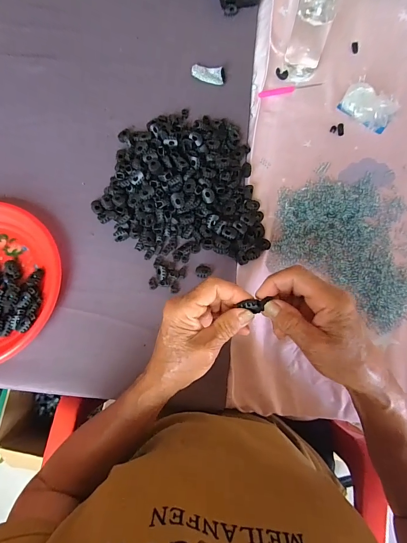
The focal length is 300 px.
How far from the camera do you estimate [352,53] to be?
0.55m

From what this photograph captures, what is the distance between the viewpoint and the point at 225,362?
40.9 cm

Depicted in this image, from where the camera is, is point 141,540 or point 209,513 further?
point 209,513

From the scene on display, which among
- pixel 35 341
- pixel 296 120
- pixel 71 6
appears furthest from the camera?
pixel 71 6

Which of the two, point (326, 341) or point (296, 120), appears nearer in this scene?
point (326, 341)

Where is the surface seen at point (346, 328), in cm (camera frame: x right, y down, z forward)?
(11.4, 4.6, 24.2)

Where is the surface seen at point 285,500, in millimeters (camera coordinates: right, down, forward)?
(64, 180, 239)

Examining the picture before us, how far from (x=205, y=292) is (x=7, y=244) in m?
0.34

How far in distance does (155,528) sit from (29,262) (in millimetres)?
371

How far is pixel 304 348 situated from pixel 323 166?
0.34 metres

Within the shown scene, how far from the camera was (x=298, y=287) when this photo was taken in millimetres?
258

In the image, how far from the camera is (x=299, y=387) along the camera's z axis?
0.41 m

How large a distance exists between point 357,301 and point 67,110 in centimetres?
53.5

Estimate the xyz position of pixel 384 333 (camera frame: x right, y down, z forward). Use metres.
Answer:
(0.252, 0.087, 0.423)

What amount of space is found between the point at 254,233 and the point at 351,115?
0.27m

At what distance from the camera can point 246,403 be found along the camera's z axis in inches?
15.87

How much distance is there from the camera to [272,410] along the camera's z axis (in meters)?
0.40

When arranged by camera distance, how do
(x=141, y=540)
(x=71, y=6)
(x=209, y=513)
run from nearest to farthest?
(x=141, y=540) → (x=209, y=513) → (x=71, y=6)

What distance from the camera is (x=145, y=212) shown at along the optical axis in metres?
0.42

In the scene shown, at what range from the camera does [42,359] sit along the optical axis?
1.310 ft

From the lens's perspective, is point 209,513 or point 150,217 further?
point 150,217

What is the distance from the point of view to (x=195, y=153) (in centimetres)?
45.2

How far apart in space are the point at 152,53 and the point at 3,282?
468 millimetres
